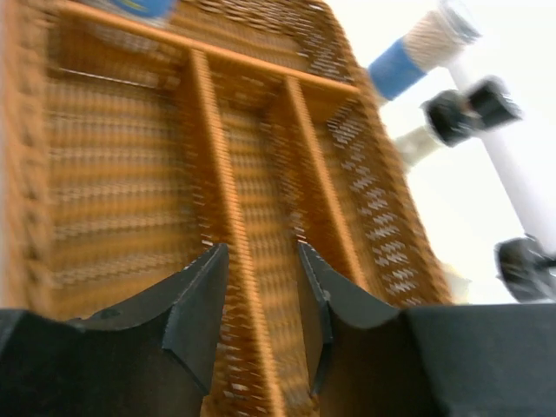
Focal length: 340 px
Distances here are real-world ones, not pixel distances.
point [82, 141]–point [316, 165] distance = 6.4 inches
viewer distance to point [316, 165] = 10.2 inches
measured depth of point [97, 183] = 8.3 inches
